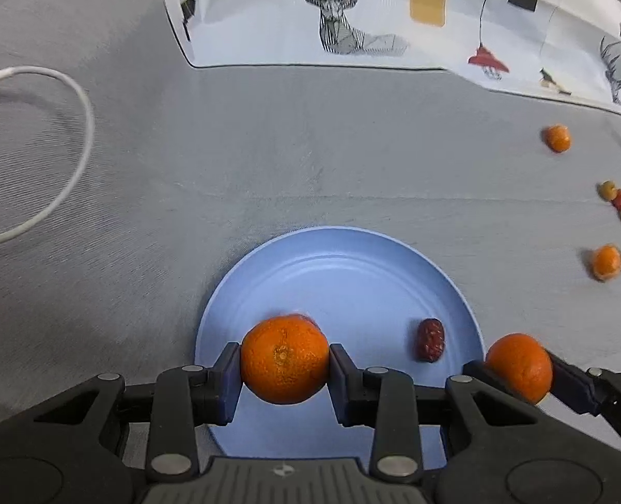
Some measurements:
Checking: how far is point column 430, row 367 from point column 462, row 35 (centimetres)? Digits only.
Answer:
51.8
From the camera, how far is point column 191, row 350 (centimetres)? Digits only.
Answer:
22.2
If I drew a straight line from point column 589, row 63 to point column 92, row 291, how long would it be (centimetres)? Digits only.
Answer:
83.8
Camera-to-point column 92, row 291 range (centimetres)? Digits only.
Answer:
18.4
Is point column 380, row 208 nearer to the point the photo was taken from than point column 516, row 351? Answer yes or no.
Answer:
no
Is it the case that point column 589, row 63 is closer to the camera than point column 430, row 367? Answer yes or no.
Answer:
no
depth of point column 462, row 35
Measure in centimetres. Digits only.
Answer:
50.7
